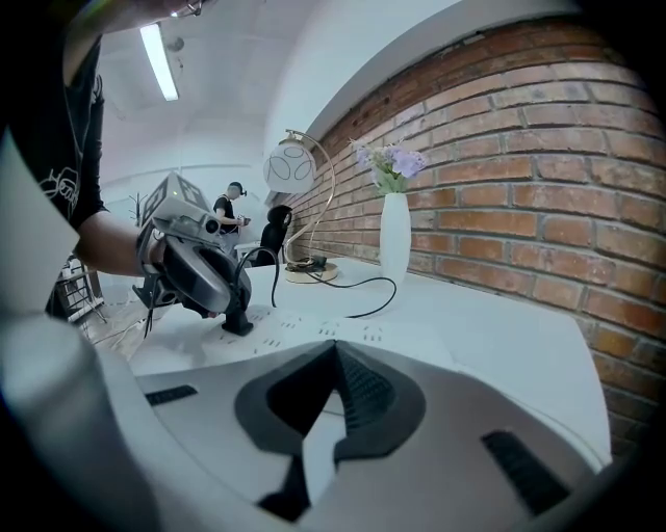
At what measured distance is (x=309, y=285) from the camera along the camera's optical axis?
1.237 ft

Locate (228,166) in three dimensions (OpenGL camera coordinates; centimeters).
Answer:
(-180.0, 168.9, -210.2)

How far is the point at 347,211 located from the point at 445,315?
0.606m

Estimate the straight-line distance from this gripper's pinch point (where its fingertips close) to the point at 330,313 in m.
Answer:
0.142

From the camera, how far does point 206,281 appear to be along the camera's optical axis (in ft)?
0.366

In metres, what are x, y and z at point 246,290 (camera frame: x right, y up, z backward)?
(-0.086, -0.024, -0.140)

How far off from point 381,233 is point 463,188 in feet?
0.756

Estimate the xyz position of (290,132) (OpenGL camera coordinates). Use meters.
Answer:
(-0.113, 0.346, -0.326)

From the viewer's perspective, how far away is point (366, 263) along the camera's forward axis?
0.616 metres

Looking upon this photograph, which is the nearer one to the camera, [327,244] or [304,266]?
[304,266]

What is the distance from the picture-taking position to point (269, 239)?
1.151 metres

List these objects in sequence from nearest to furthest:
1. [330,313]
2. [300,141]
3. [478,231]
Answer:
[330,313]
[478,231]
[300,141]

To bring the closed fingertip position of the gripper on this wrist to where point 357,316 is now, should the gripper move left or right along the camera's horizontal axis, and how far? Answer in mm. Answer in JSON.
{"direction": "right", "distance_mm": 42}

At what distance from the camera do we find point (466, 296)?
10.58 inches

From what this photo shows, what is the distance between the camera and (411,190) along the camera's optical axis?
41.2cm

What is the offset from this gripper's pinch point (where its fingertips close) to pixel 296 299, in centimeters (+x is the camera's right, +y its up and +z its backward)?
(-6.9, -1.3, -19.4)

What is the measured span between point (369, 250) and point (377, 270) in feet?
0.450

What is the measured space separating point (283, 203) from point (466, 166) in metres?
1.856

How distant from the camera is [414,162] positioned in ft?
0.869

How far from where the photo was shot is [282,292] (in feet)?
1.097

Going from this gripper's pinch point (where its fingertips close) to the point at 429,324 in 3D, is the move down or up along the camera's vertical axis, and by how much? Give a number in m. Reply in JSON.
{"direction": "down", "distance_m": 0.032}

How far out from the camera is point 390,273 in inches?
14.06

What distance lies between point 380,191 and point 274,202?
2.316m

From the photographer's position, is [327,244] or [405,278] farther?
[327,244]

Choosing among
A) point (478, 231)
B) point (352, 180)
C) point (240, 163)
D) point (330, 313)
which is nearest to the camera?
point (330, 313)

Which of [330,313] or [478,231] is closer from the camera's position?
[330,313]

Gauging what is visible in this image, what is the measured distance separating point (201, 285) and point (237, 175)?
3026 millimetres
